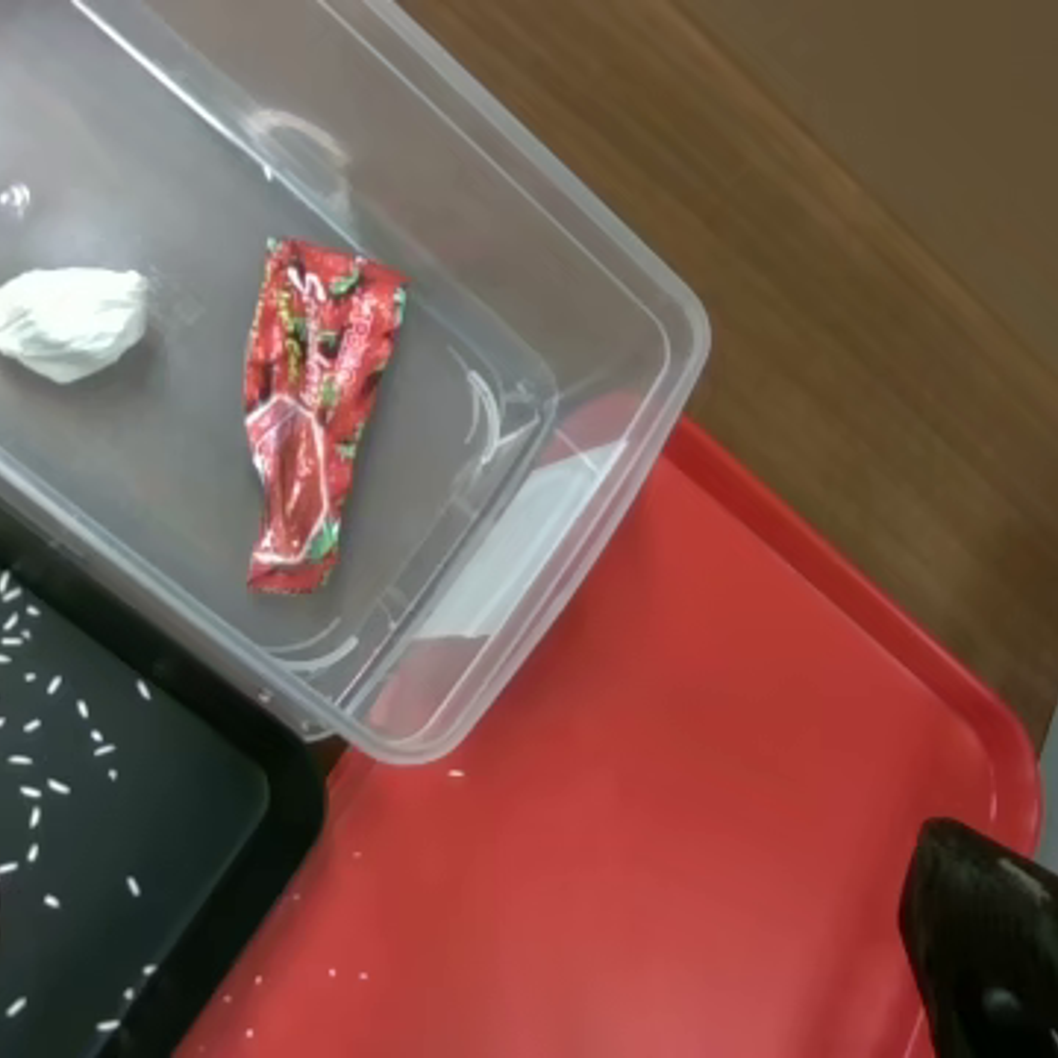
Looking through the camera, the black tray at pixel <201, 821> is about 31.9 centimeters away.
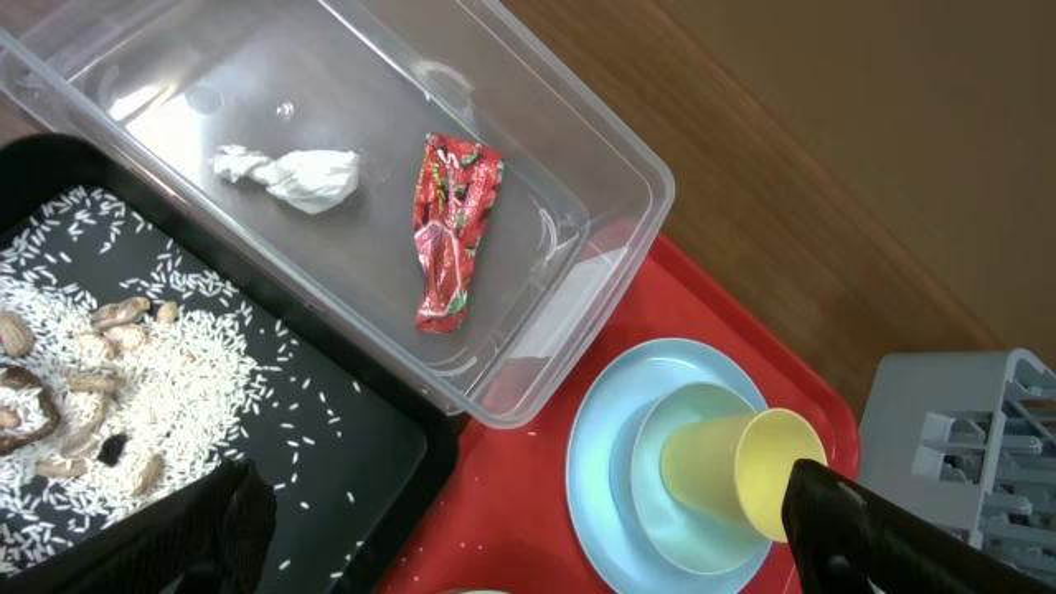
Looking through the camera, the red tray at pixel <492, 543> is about 33.2 centimeters away.
